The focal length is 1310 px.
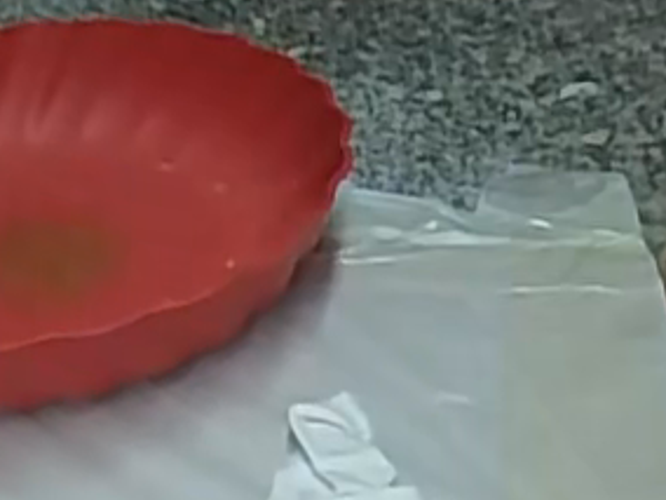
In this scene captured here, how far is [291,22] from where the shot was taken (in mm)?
751

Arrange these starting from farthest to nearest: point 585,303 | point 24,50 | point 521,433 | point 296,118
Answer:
point 24,50
point 296,118
point 585,303
point 521,433

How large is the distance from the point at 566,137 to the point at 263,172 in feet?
0.510

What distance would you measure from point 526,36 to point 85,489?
41.1cm

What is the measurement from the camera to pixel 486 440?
1.411 feet

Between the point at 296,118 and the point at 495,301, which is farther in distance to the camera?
the point at 296,118

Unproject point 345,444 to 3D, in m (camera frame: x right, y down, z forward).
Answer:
(0.004, 0.062, 0.415)

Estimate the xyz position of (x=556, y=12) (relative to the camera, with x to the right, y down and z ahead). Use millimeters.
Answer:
(125, -132, 755)

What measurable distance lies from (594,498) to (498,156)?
0.236 m

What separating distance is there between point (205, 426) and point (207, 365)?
0.031m

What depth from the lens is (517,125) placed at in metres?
0.639

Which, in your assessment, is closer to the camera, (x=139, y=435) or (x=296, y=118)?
(x=139, y=435)

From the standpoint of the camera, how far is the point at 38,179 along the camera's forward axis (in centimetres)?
57.6

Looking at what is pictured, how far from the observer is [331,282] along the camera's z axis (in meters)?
0.506

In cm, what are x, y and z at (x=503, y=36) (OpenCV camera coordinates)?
(9.2, -11.6, 73.2)

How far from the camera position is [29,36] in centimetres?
60.8

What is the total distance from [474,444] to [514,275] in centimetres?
10.2

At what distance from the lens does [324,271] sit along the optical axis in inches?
20.22

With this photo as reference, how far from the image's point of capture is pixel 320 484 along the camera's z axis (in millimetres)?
401

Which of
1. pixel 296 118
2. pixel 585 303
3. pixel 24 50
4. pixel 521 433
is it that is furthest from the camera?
pixel 24 50

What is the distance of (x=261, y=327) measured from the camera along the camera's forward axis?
48.1 cm

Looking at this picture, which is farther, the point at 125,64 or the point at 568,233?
the point at 125,64

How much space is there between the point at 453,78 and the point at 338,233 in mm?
176
